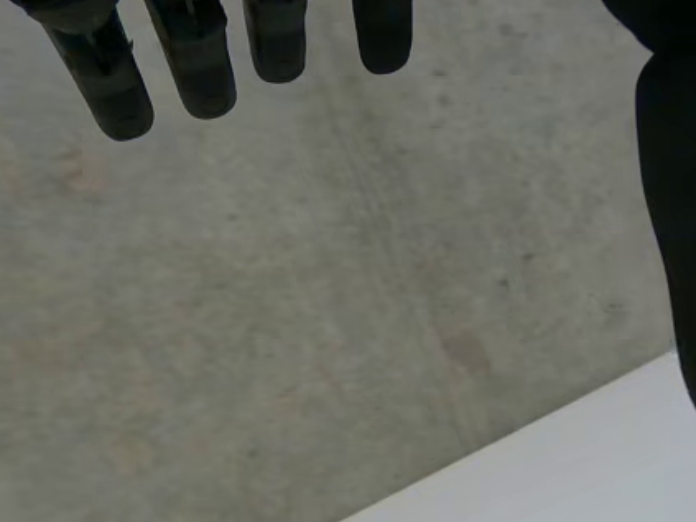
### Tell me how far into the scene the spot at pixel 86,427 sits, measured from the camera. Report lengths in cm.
Estimated at 60.1 cm.

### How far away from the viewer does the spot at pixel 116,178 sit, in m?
Estimated at 0.619 m.

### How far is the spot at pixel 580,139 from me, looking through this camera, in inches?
Roughly 27.8 in from the viewpoint.

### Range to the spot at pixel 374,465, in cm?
Maybe 64.5 cm.

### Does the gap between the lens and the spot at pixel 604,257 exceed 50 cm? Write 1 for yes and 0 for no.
1

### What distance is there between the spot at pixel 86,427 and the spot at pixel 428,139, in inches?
roughly 17.0 in

